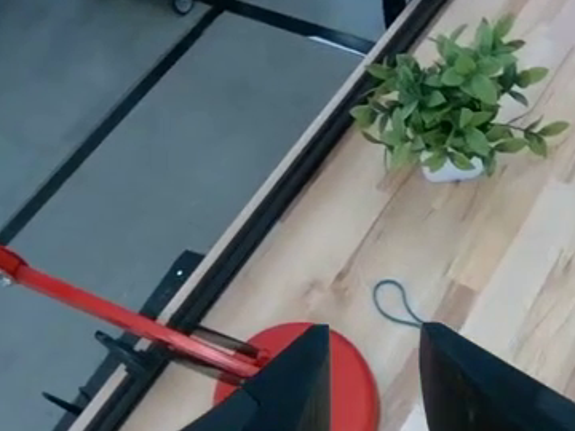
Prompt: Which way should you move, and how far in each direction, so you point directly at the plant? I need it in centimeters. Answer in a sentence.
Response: Move 7.1 cm right and 1.8 cm up to align with the plant.

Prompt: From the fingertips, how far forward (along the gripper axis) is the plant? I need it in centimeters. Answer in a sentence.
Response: The plant is 36.7 cm ahead.

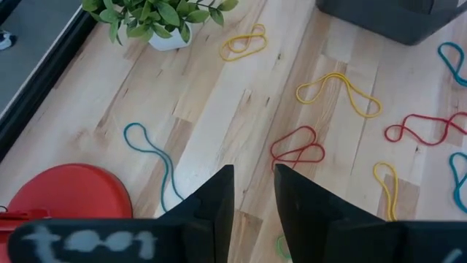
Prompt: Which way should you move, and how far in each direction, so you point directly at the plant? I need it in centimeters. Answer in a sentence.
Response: Move 10.4 cm left and 8.8 cm up to align with the plant.

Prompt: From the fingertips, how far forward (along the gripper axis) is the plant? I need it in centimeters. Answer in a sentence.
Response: The plant is 18.9 cm ahead.

